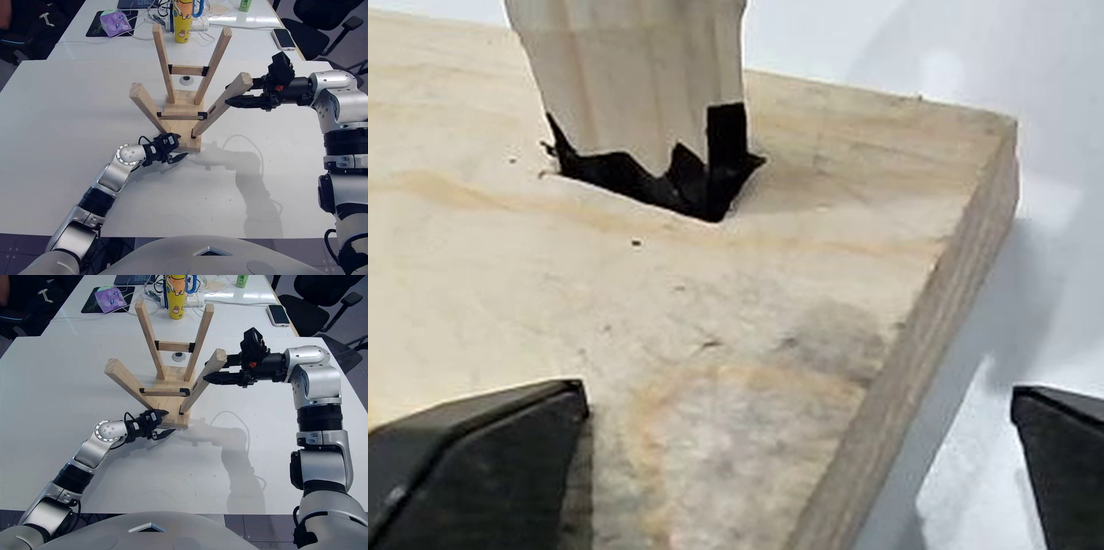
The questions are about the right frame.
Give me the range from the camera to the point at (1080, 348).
Approx. 11.3 cm

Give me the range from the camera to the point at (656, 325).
Approx. 10.4 cm

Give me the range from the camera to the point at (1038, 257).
Approx. 12.7 cm

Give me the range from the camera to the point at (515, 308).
Approx. 11.4 cm

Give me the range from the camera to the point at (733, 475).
Approx. 8.6 cm

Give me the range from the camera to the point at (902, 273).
Approx. 9.9 cm

